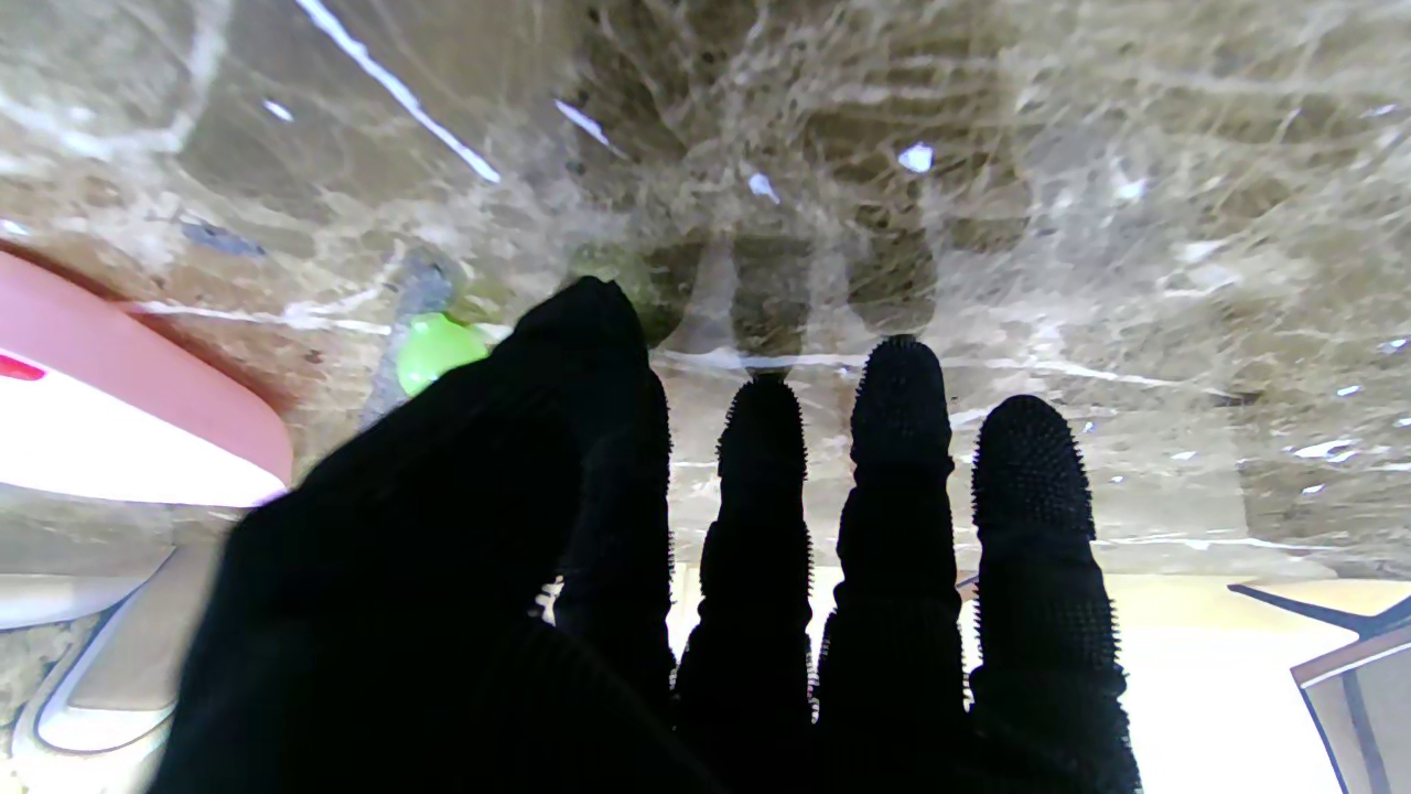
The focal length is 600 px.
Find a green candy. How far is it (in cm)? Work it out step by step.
Position in the image: (443, 345)
Edge pixels: (397, 365), (467, 327)
Span in pixels = sqrt((467 - 397)**2 + (365 - 327)**2) = 80 px
Physical span ~ 1.7 cm
Distance = focal length * physical span / span in pixels = 600 * 1.7 / 80 = 12.8 cm
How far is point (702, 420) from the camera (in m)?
0.179
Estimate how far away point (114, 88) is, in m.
0.088
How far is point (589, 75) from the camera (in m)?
0.082
